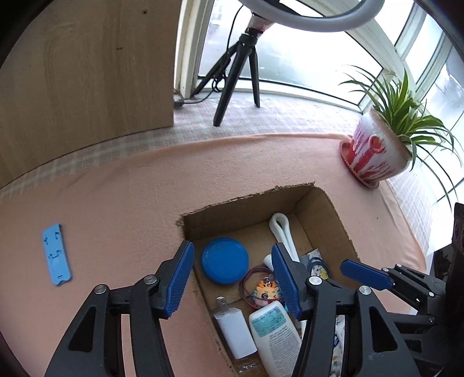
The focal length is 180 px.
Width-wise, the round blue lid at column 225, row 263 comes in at 5.3 cm.
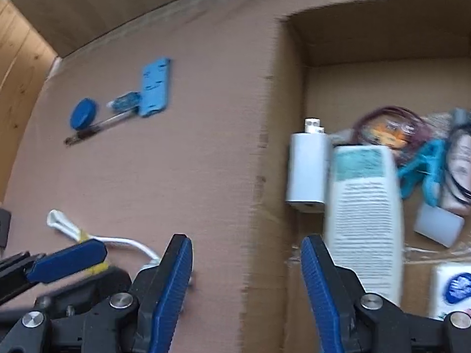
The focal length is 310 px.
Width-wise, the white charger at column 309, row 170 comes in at 2.5 cm.
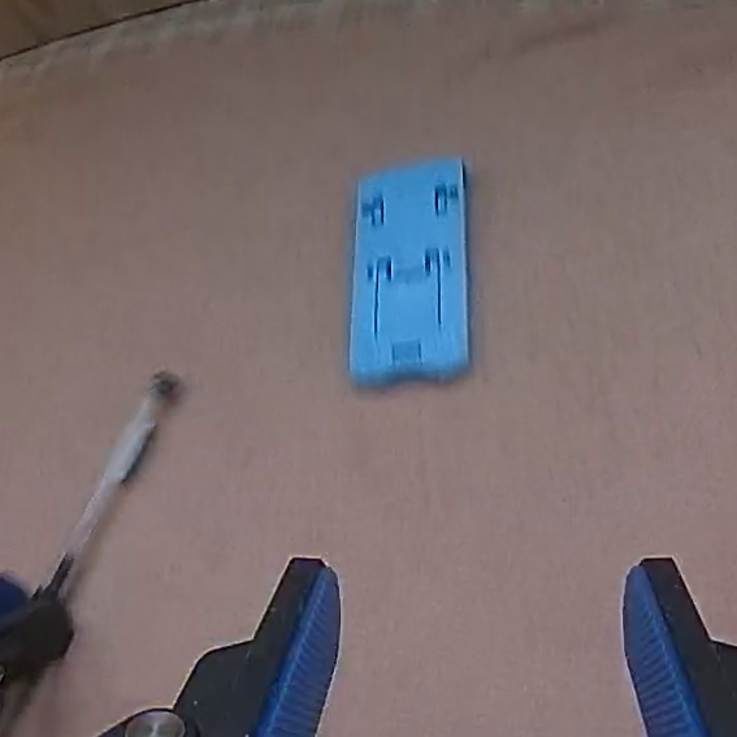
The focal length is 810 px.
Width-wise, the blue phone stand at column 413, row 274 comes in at 3.7 cm.
